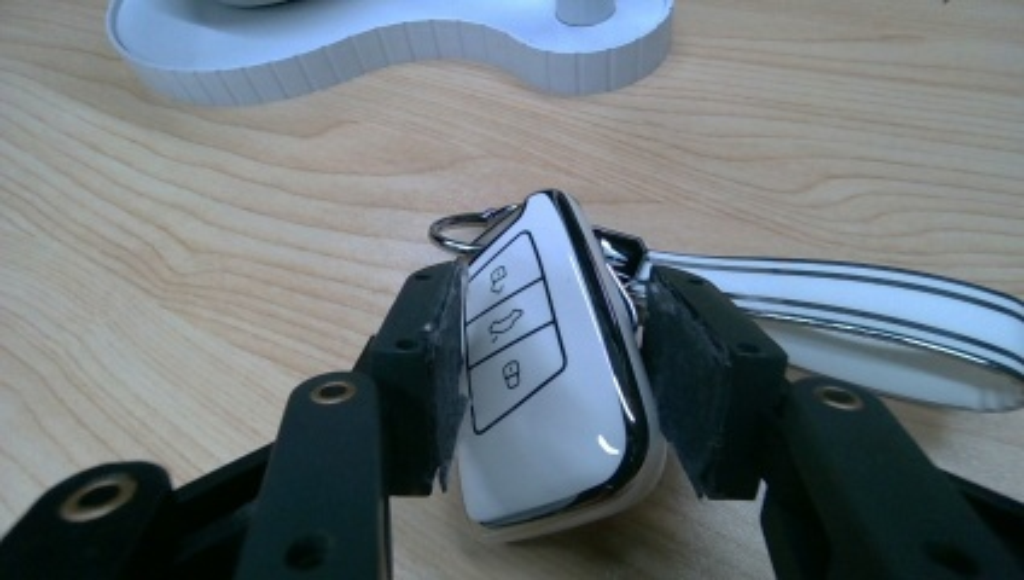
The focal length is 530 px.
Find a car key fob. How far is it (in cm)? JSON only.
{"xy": [559, 453], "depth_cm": 8.8}
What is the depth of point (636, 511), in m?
0.103
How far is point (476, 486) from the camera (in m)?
0.098
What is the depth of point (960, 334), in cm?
9.1
